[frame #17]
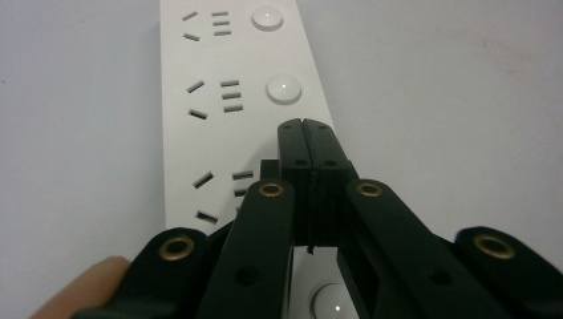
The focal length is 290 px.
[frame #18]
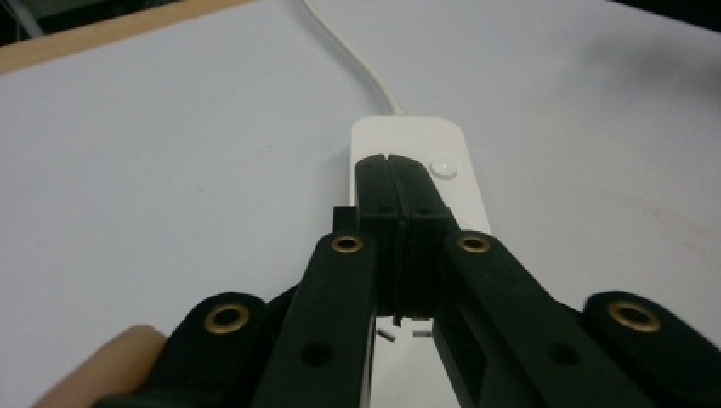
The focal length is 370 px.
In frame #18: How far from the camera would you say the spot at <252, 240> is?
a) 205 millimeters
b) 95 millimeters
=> a) 205 millimeters
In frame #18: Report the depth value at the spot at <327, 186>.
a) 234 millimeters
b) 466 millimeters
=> a) 234 millimeters
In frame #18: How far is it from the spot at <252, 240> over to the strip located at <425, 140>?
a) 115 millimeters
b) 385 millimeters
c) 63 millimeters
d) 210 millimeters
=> a) 115 millimeters
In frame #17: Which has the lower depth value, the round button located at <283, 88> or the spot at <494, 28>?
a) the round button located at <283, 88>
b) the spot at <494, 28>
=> a) the round button located at <283, 88>
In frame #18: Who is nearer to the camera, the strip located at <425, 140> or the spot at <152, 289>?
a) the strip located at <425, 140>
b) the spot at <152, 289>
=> b) the spot at <152, 289>
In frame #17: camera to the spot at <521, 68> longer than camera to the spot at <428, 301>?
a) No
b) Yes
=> b) Yes
